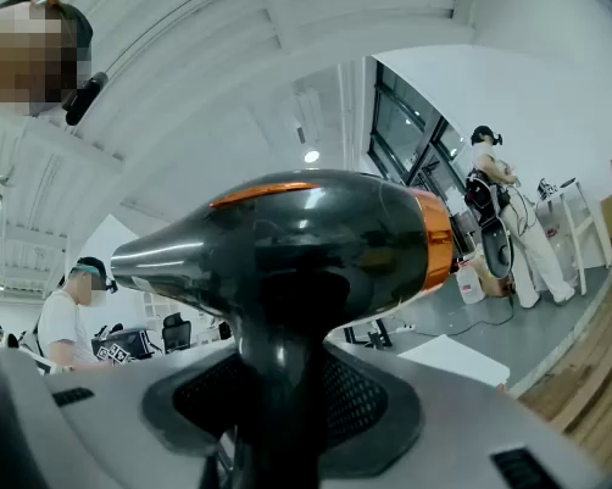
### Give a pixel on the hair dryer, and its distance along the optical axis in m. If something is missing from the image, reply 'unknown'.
(306, 249), 0.06 metres

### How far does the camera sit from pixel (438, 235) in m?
0.07 metres.

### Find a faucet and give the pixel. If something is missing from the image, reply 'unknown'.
unknown

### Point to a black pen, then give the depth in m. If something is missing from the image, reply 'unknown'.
unknown

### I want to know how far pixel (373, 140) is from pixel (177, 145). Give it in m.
5.81 metres.

